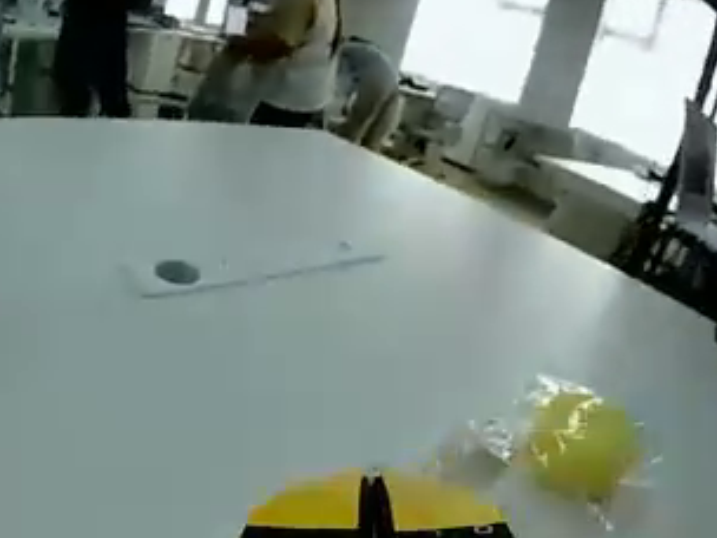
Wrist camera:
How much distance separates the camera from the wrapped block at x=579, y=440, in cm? 28.3 cm.
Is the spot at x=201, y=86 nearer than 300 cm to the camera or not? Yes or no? Yes.
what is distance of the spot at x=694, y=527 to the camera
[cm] 26.5 cm.
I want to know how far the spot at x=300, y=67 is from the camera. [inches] 78.8 in.
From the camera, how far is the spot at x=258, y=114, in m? 2.083 m.
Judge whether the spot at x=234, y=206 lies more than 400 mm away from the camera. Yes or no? Yes.
